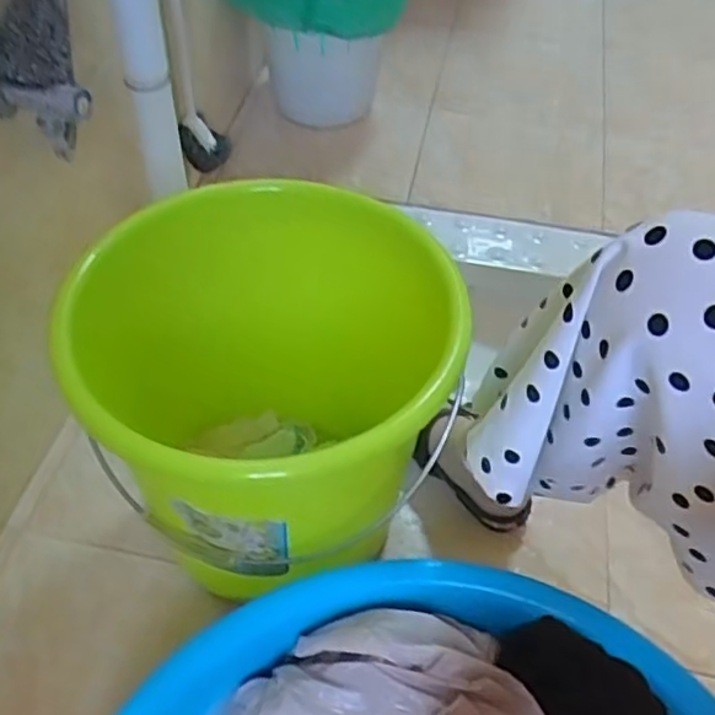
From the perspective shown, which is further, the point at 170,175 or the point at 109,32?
the point at 170,175

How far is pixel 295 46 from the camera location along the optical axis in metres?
1.126

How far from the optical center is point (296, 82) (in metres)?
1.202

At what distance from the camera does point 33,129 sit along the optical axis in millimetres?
667

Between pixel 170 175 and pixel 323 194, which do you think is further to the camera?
pixel 170 175

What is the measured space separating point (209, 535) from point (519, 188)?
88.5 centimetres

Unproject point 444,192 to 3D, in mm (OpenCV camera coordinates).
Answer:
(148, -283, 1286)

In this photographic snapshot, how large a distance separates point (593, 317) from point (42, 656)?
58.6cm

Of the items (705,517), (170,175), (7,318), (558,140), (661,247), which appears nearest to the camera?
(661,247)

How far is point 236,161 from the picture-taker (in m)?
1.288

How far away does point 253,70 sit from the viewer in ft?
4.024

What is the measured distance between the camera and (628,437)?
49.3 centimetres

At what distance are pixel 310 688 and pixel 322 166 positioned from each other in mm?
922

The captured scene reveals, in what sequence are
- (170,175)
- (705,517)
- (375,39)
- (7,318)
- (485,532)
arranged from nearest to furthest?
(705,517) < (7,318) < (485,532) < (170,175) < (375,39)

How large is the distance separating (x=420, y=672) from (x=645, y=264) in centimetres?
31.9

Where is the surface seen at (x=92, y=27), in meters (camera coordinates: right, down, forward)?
(-0.262, -0.327, 0.744)

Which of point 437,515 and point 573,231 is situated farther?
point 573,231

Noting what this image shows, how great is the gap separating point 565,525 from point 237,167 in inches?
32.47

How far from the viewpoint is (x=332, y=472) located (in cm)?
49.2

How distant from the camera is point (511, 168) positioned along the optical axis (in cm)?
127.0

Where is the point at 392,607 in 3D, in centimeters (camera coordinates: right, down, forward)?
(2.7, 19.1, 57.4)

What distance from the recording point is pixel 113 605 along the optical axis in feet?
2.386

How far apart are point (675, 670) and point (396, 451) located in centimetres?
25.9
